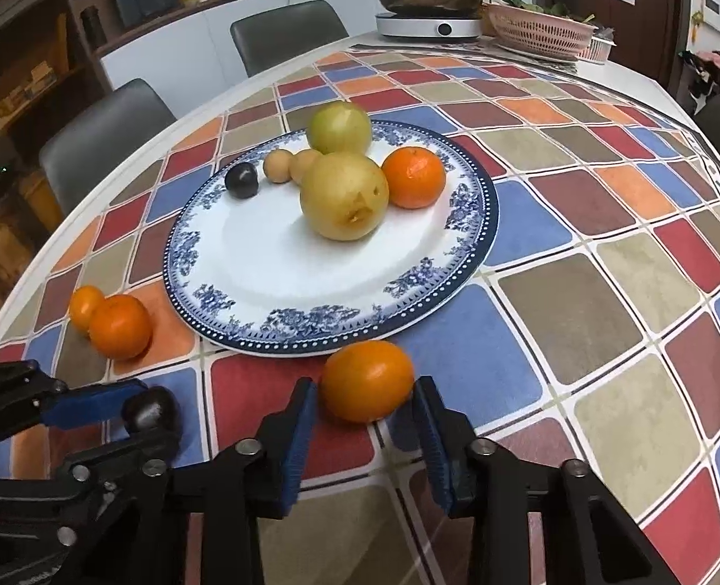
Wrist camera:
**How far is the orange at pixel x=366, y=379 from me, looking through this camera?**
about 0.11 metres

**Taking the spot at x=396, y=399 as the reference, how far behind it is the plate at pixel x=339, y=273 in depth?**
about 0.06 metres

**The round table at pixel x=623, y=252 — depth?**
about 0.16 metres

